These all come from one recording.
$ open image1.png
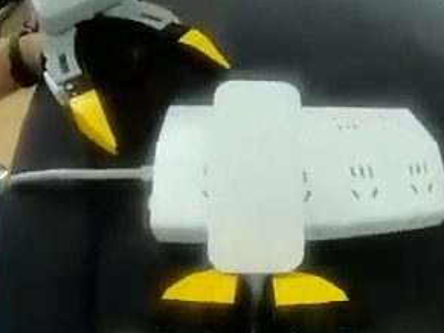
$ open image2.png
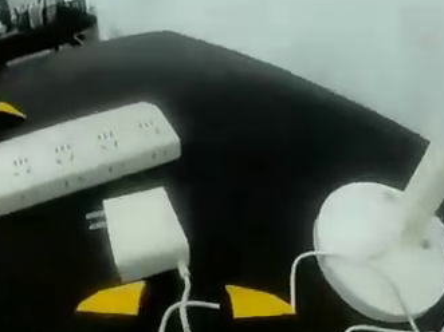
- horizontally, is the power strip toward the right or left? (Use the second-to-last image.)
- Right.
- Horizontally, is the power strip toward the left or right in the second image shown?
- Left.
